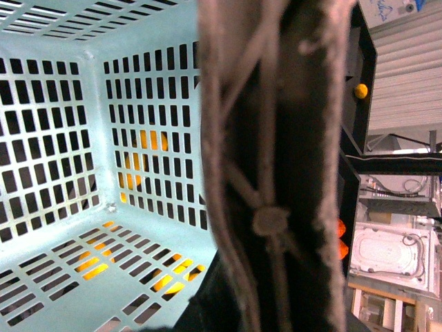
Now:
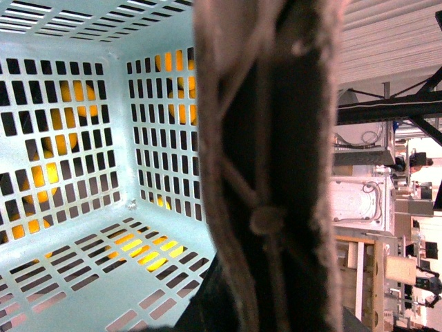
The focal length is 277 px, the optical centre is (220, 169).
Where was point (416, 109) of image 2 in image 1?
out of view
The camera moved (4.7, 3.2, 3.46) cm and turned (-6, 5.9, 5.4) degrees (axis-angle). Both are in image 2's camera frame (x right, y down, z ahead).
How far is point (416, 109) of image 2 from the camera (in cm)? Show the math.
Same point in image 1: out of view, so can't triangulate
Estimated depth ≈ 99.7 cm
